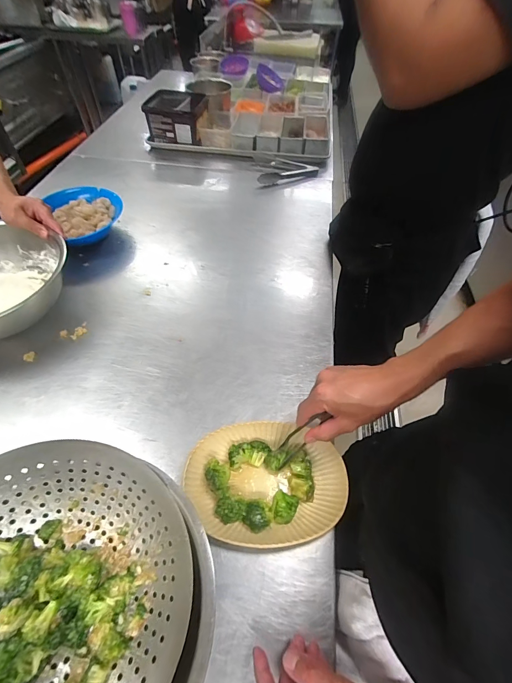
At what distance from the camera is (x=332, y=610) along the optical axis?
1.317ft

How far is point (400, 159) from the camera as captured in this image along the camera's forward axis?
56.3cm

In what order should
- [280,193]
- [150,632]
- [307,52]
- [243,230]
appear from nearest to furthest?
[150,632] → [243,230] → [280,193] → [307,52]

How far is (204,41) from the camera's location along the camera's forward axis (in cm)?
159.3

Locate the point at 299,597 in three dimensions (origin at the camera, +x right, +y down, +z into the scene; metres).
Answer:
(0.055, 0.321, 0.408)

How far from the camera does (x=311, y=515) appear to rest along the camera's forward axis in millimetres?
447

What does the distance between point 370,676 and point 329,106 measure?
1601 millimetres

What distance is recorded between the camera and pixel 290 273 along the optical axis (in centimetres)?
76.1

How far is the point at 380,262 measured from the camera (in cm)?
73.1

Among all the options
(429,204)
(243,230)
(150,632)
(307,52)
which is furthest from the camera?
(307,52)

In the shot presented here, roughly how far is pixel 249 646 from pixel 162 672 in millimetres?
117

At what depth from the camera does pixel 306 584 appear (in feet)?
1.36

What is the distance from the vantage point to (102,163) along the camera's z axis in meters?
1.02

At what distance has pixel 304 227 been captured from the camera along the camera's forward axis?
86.8 centimetres

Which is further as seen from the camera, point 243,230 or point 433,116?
point 243,230

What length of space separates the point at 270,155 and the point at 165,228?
0.48 m

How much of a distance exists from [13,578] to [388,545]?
387mm

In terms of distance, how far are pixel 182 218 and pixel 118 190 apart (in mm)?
222

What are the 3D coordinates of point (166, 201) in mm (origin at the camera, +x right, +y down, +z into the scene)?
(-261, -410, 932)

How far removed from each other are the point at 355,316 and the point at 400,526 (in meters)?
0.69

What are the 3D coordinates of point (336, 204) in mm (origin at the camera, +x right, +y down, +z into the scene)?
(638, -1089, 2528)

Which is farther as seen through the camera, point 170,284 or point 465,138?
point 170,284
